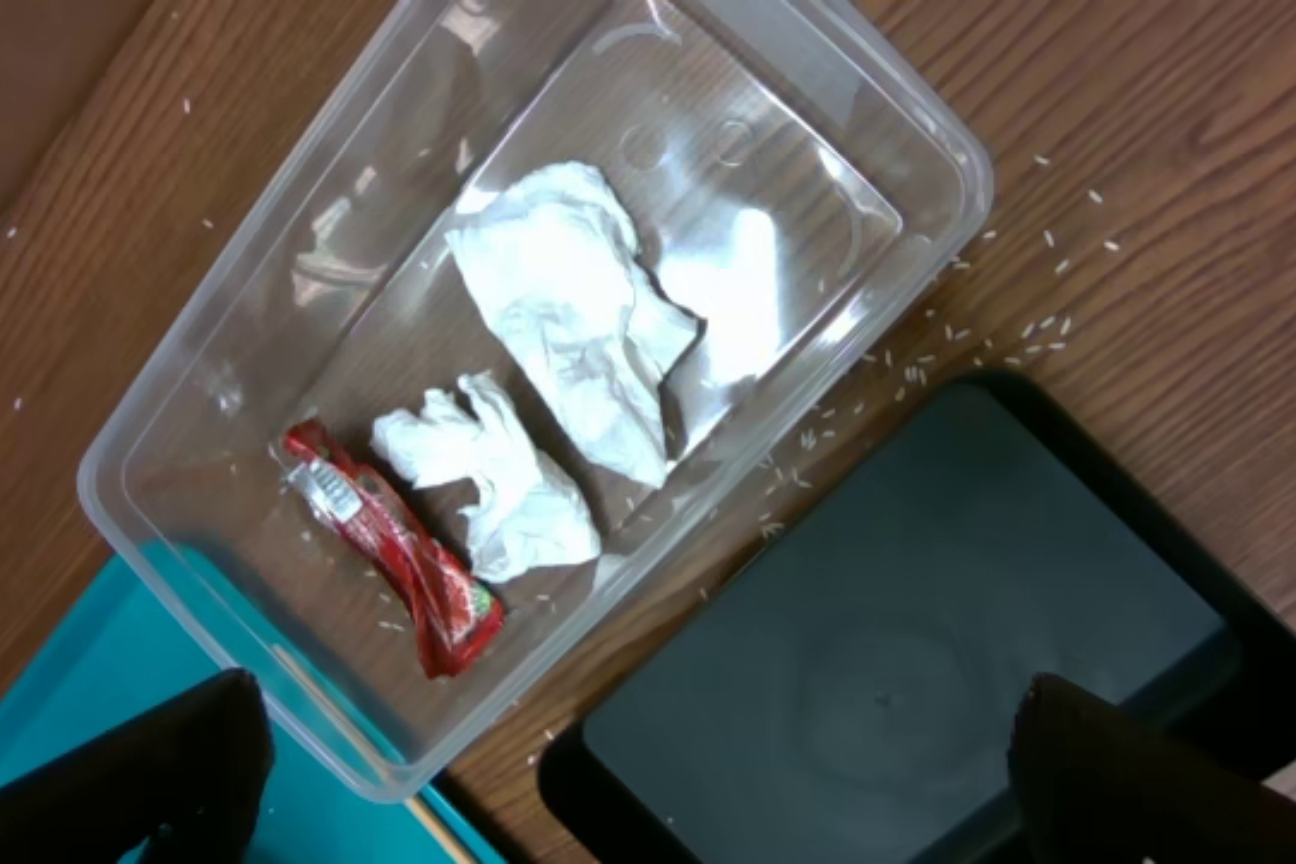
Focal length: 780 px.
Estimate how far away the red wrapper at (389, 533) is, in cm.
36.8
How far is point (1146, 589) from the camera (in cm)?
31.6
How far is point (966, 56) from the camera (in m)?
0.306
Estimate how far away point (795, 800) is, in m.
0.359
